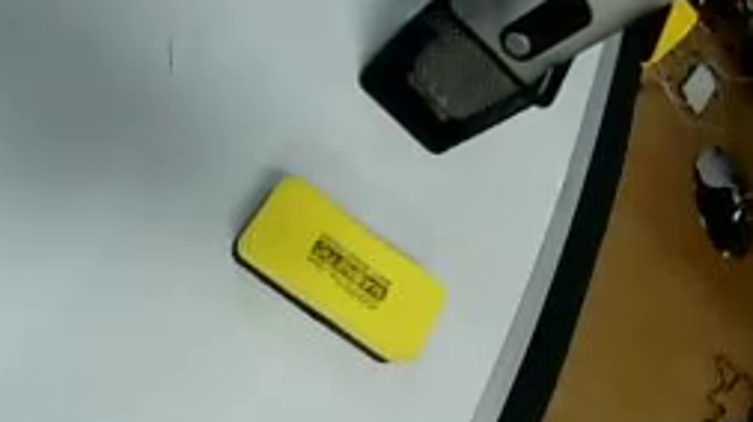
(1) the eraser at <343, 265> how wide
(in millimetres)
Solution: Width-wise, the eraser at <343, 265> comes in at 54 millimetres.
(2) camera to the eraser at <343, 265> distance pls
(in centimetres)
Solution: The estimated depth of the eraser at <343, 265> from the camera is 31.3 centimetres.
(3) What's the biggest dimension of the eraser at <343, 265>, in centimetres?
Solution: Based on the photo, the length of the eraser at <343, 265> is estimated at 11.3 centimetres.
